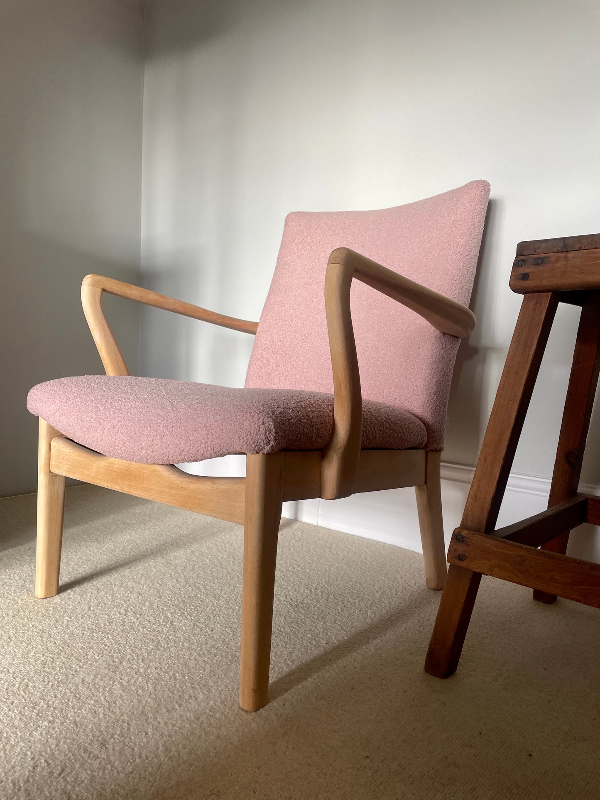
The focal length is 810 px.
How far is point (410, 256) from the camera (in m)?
1.84
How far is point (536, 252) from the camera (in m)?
1.42
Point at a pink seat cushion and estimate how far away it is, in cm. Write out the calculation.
Location: (203, 420)
Edges: (27, 407), (424, 429)
Apparent size = sqrt((424 - 27)^2 + (429 - 407)^2) = 398 px
Actual size ≈ 65.6 cm
Depth = focal length * actual size / apparent size = 810 * 65.6 / 398 = 133.5 cm
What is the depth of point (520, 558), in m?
1.35
